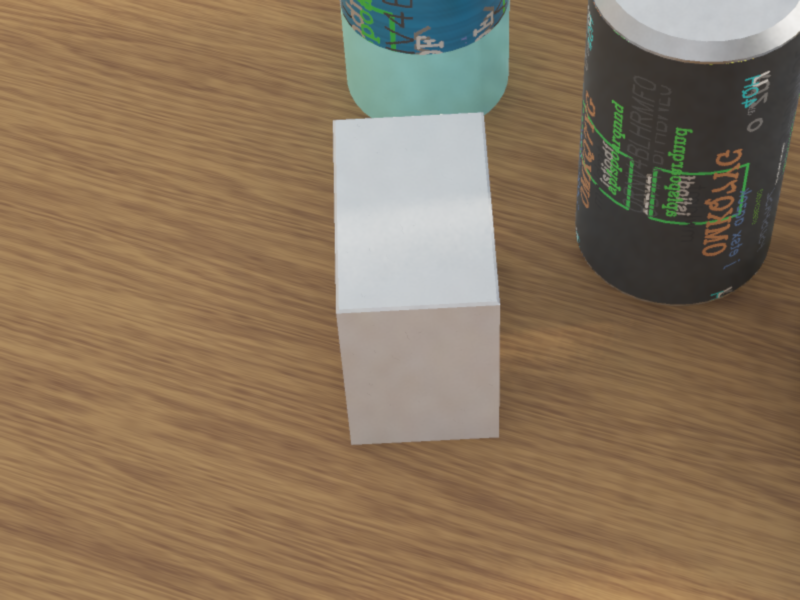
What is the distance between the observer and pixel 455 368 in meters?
0.539

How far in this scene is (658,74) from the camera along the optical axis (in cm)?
51.3

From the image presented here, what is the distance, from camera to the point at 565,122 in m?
0.651

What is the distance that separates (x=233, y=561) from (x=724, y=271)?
7.20 inches

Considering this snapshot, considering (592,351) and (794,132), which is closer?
(592,351)

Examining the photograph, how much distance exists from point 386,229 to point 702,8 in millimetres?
111

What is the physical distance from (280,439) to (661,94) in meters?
0.163

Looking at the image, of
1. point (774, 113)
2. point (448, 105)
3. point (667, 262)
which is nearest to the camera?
point (774, 113)

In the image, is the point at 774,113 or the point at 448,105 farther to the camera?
the point at 448,105

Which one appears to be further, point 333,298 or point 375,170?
point 333,298

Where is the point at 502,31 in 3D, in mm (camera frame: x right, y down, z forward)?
(36, -95, 634)

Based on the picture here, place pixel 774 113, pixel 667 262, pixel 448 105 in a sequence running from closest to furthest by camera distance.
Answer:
1. pixel 774 113
2. pixel 667 262
3. pixel 448 105

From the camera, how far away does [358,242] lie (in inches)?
20.85

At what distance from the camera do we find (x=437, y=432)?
567 mm

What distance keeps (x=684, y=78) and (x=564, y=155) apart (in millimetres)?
134

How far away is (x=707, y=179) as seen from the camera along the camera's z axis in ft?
1.783

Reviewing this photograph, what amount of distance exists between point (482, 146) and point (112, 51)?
194mm

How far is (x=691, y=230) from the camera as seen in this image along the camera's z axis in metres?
0.563

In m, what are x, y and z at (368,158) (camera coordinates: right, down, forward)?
(-0.010, -0.043, 0.549)

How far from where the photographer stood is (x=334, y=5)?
693 mm

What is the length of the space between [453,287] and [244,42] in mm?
203

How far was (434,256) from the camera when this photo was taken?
0.525m

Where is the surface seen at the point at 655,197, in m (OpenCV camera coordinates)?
(0.079, -0.032, 0.554)
